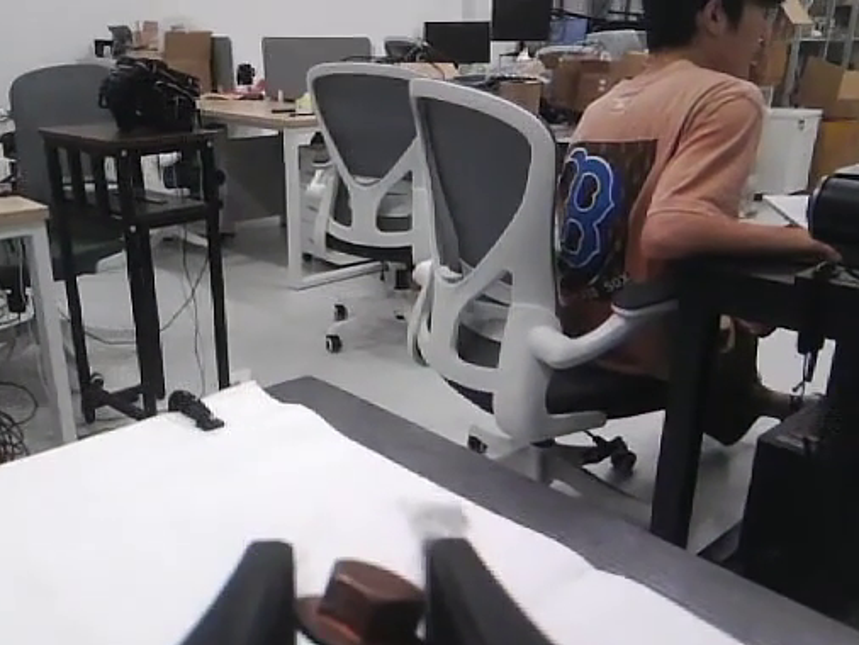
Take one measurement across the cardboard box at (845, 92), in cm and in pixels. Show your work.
Physical size ≈ 31.6 cm
Opposite edges: (843, 117), (848, 70)
Size in pixels = sqrt((848 - 843)^2 + (117 - 70)^2) = 47 px
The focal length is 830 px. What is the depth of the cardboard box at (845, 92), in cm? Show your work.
Depth = focal length * physical size / size in pixels = 830 * 31.6 / 47 = 558.0 cm
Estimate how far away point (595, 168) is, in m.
1.617
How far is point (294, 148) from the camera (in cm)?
362.5
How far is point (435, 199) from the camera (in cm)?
181.0
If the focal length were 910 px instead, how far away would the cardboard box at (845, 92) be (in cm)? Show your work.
Depth = focal length * physical size / size in pixels = 910 * 31.6 / 47 = 611.8 cm
